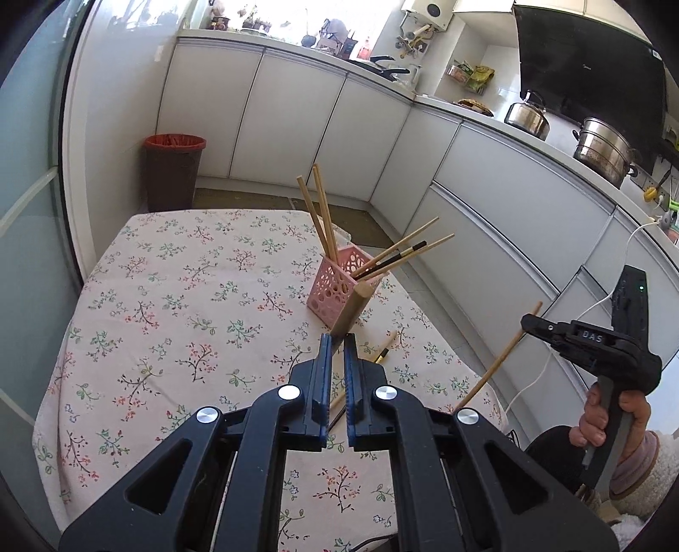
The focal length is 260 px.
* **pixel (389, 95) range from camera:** 104.6 centimetres
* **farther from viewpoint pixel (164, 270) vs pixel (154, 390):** pixel (164, 270)
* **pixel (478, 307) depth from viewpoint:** 84.0 centimetres
